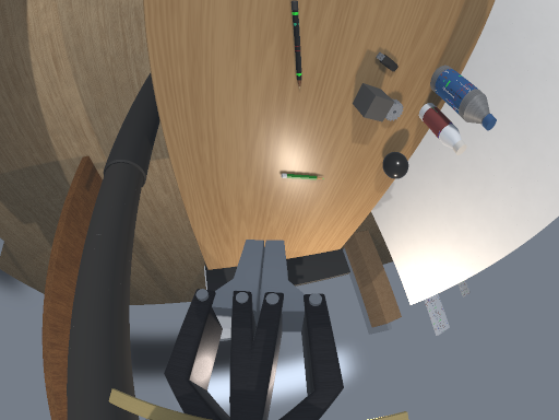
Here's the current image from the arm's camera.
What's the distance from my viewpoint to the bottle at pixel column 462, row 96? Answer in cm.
27.5 cm
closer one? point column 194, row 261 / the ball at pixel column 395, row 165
the ball at pixel column 395, row 165
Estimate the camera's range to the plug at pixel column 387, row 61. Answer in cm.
29.2 cm
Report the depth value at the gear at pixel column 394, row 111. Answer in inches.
15.1 in
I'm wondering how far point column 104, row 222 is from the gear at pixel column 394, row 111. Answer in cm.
53.7 cm
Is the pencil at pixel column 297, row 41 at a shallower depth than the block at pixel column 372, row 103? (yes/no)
yes
